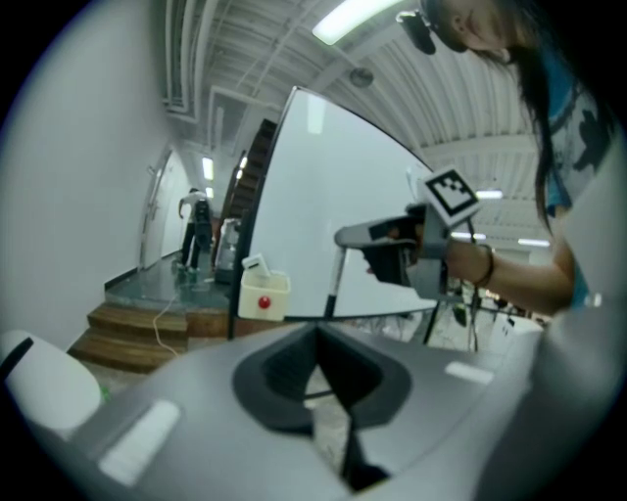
Need the camera-distance difference: pixel [235, 143] minus pixel [342, 190]. Use cm. Return JSON.
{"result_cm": 151.1}
What's the distance to pixel [395, 259] from the camera position (cm)? Return JSON.
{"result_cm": 20.1}
What's the distance from my viewpoint to pixel [364, 224] (cm)? Return JSON.
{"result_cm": 18.0}
Report the depth value at pixel [217, 282]. Use cm. Return JSON.
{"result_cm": 208.5}
I need to know: is pixel [233, 150] nearer the camera than pixel [278, 135] is? Return JSON.
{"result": false}
